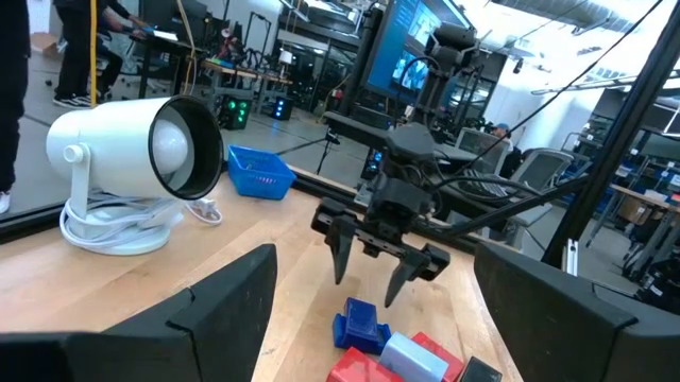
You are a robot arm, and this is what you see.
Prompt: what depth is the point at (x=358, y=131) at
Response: Approx. 123.3 centimetres.

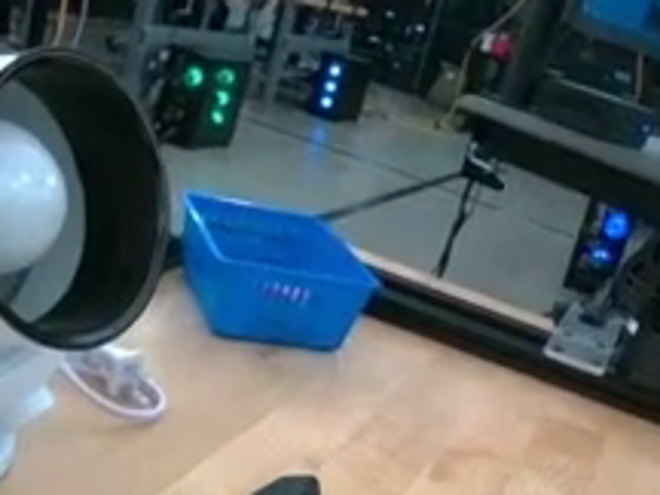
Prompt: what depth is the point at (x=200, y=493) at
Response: Approx. 47.1 centimetres.

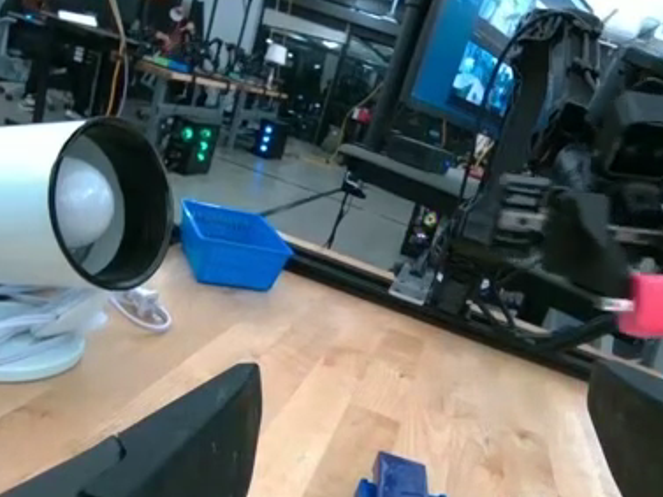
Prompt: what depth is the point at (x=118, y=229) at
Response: Approx. 42.1 centimetres.

